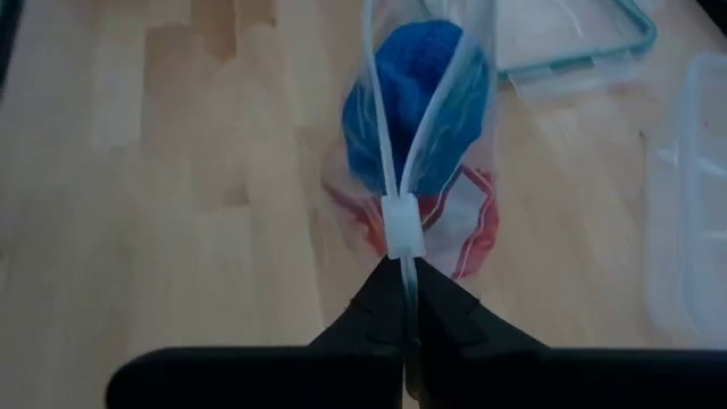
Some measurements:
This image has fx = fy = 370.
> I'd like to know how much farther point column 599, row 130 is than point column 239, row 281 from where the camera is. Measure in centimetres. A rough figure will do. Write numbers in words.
Seven centimetres.
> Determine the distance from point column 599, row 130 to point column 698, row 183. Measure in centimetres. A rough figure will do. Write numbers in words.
Nine centimetres.
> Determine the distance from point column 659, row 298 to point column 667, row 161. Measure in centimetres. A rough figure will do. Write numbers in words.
Thirteen centimetres.
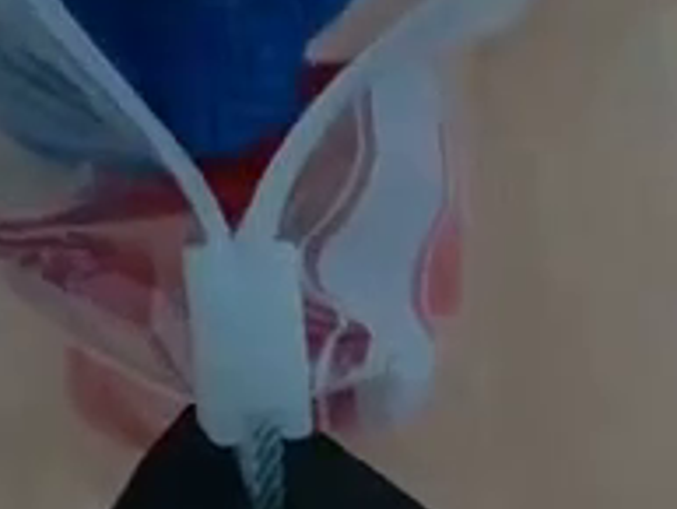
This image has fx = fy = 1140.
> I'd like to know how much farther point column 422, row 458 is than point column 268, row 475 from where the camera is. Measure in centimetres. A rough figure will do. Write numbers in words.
Sixteen centimetres.
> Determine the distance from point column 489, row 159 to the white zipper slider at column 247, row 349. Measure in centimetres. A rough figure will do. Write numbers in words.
Seventeen centimetres.
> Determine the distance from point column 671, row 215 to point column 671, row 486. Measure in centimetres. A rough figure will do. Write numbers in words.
Six centimetres.
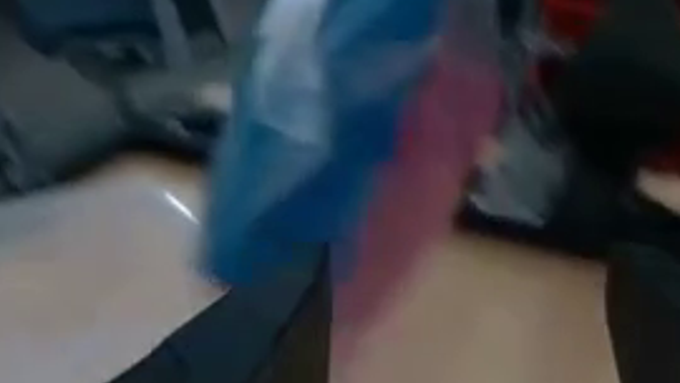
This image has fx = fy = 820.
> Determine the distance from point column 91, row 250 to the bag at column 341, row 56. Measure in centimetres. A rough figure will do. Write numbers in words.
Thirty-nine centimetres.
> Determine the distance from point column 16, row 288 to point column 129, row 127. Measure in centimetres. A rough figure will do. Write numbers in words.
Twenty-one centimetres.
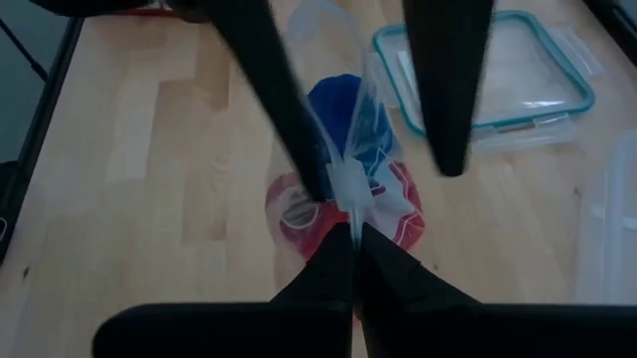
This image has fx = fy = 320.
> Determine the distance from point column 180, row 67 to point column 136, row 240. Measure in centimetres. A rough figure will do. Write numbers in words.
Twenty-two centimetres.
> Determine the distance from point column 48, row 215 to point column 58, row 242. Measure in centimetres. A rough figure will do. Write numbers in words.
Three centimetres.
